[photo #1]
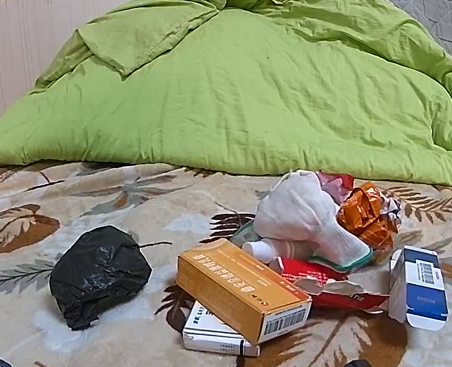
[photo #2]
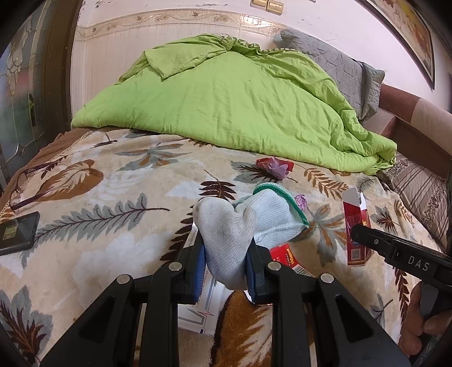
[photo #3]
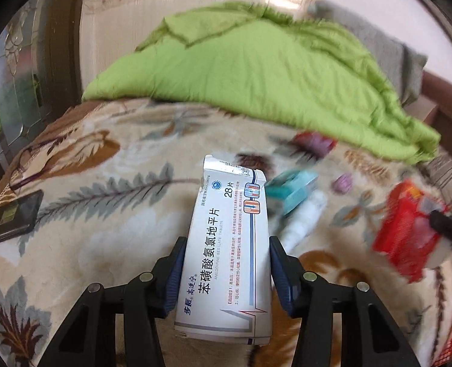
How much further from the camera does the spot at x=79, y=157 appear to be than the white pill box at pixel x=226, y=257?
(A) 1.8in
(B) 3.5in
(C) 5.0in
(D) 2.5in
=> (C)
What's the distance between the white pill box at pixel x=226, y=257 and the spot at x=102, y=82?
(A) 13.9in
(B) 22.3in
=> (B)
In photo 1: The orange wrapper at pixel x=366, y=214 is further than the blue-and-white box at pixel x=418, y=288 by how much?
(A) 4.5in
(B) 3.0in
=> (B)
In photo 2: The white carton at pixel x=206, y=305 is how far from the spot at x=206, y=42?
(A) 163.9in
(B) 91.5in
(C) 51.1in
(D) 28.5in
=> (D)
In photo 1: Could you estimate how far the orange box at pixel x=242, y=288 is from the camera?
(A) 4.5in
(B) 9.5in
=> (B)
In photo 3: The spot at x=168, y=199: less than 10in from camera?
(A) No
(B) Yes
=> (B)
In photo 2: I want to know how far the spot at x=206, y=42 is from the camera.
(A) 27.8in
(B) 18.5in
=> (B)
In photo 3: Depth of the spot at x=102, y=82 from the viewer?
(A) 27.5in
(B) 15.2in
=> (B)
